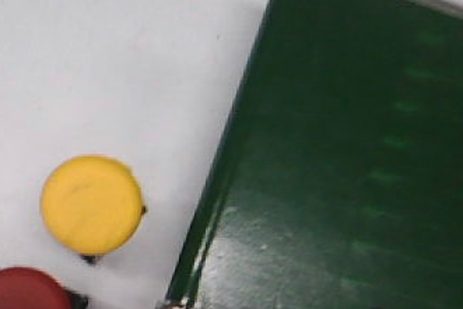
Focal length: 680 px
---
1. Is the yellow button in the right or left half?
Left
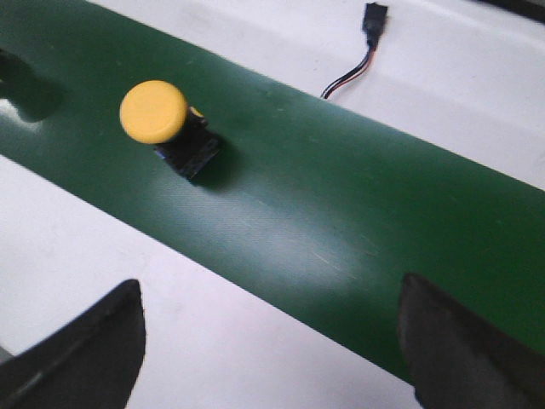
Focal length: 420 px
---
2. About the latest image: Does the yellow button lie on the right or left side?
Left
